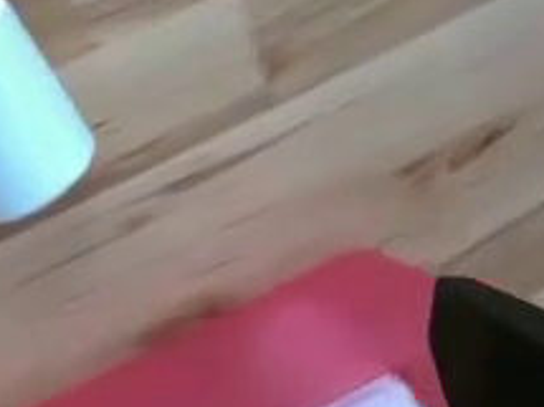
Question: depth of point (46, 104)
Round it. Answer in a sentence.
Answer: Its depth is about 21 centimeters.

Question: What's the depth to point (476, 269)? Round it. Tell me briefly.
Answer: About 35 centimeters.

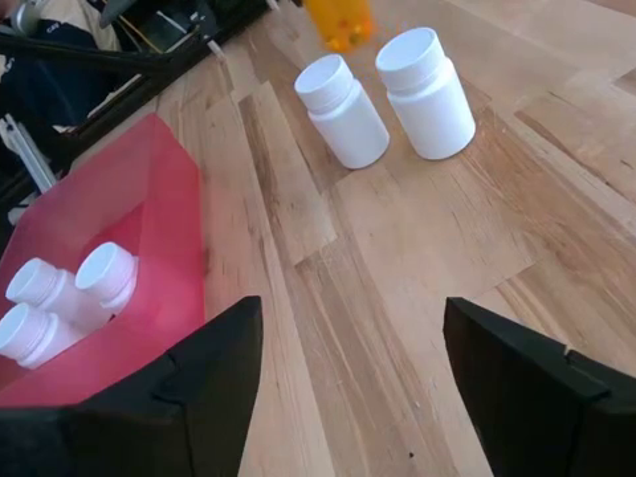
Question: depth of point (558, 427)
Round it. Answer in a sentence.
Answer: Its depth is about 6 centimeters.

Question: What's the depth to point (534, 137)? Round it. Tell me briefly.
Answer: About 24 centimeters.

